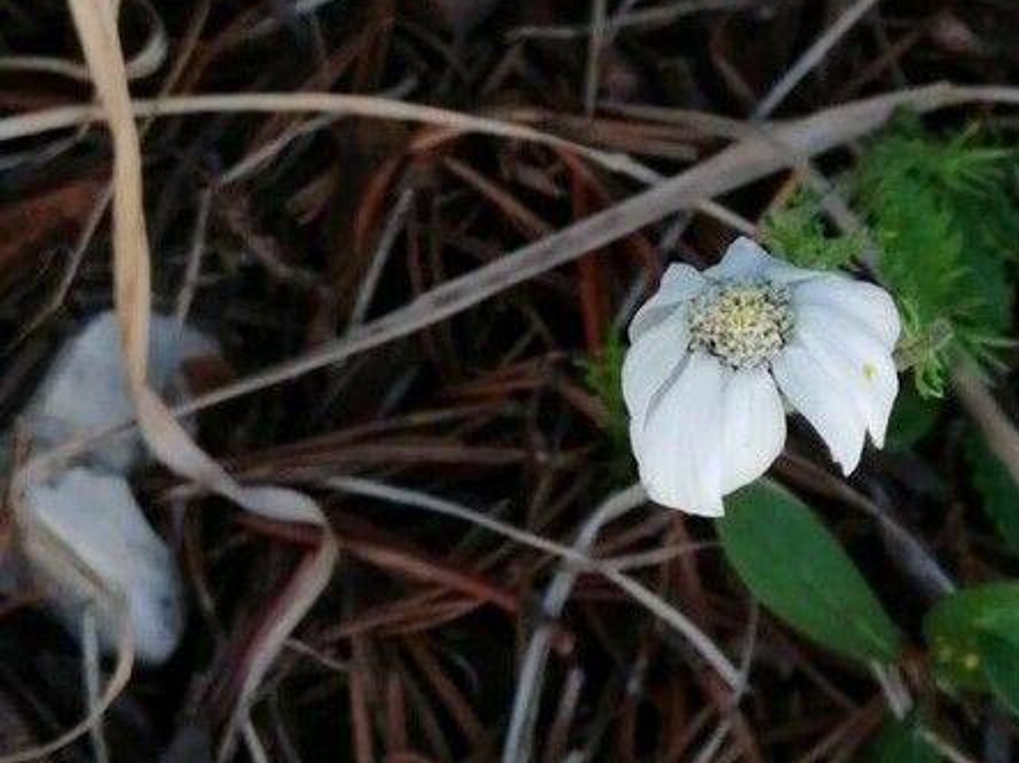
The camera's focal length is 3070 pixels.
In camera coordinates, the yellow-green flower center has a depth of 31 centimeters.
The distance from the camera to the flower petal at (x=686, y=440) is 31 centimeters.
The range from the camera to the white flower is 31 centimeters.
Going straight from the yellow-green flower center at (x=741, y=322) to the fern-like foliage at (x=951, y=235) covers 7 centimeters.
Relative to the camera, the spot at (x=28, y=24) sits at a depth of 37 centimeters.
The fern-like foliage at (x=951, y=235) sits 37 centimeters from the camera.
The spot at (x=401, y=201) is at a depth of 37 centimeters.
